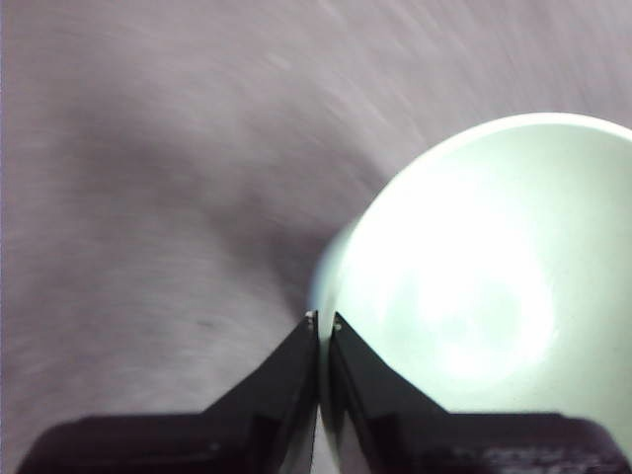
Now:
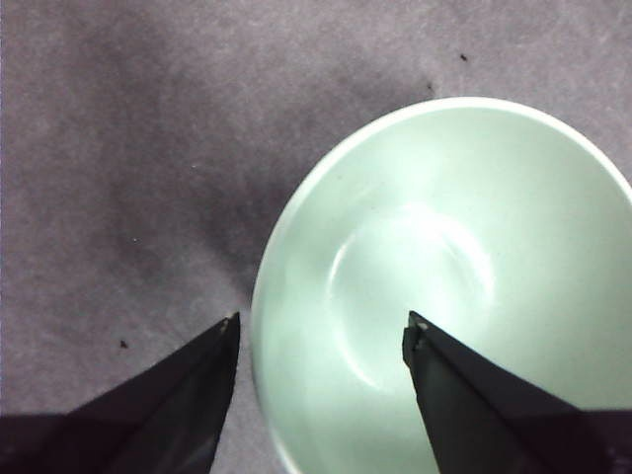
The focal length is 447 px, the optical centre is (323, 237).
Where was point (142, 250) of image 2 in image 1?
[233, 263]
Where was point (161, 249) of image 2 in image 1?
[244, 265]
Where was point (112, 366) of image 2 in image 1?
[201, 335]
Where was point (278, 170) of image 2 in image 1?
[322, 229]
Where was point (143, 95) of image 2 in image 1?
[248, 171]
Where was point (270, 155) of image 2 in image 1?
[318, 219]
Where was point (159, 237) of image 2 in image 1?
[244, 257]
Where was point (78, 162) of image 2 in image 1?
[203, 203]
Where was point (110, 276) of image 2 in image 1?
[210, 276]
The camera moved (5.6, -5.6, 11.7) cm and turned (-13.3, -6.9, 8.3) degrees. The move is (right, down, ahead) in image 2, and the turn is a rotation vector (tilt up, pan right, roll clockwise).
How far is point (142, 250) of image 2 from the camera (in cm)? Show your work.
In image 1: (233, 263)
Lens distortion: small
Corrected for the turn = (233, 263) rotated by (13.3, 6.9, -8.3) degrees = (284, 168)
Parallax in x = 284 − 142 = 142 px
Pixels from centre = 284 − 323 = -39 px
Depth = (focal length × move right − pixels from centre × move ahead) / parallax = (447 × 5.6 − (-39) × 11.7) / 142 = (2503.2 − (-456.3)) / 142 = 2959.5 / 142 = 20.8 cm
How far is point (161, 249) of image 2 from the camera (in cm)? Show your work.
In image 1: (244, 265)
Lens distortion: small
Corrected for the turn = (244, 265) rotated by (13.3, 6.9, -8.3) degrees = (295, 168)
Parallax in x = 295 − 161 = 134 px
Pixels from centre = 295 − 323 = -28 px
Depth = (focal length × move right − pixels from centre × move ahead) / parallax = (447 × 5.6 − (-28) × 11.7) / 134 = (2503.2 − (-327.6)) / 134 = 2830.8 / 134 = 21.1 cm
